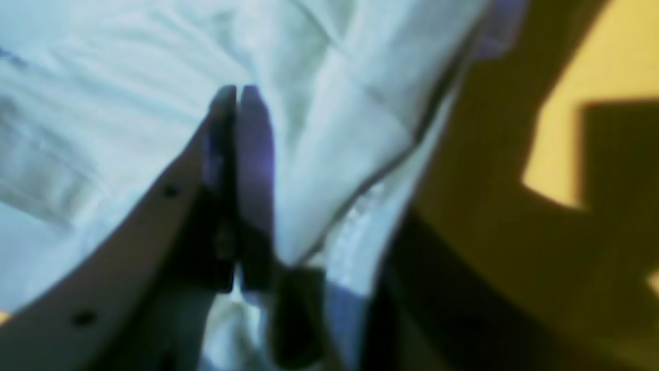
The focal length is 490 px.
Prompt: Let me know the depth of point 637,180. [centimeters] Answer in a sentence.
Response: Looking through the camera, point 637,180 is about 13.7 centimeters away.

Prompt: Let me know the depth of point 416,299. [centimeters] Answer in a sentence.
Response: Looking through the camera, point 416,299 is about 6.5 centimeters away.

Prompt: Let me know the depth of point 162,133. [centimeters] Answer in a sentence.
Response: Looking through the camera, point 162,133 is about 14.0 centimeters away.

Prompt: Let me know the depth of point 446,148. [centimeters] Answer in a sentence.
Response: Looking through the camera, point 446,148 is about 14.2 centimeters away.

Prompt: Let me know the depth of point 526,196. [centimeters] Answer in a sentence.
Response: Looking through the camera, point 526,196 is about 14.2 centimeters away.

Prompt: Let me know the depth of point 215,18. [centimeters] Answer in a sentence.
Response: Looking through the camera, point 215,18 is about 12.9 centimeters away.

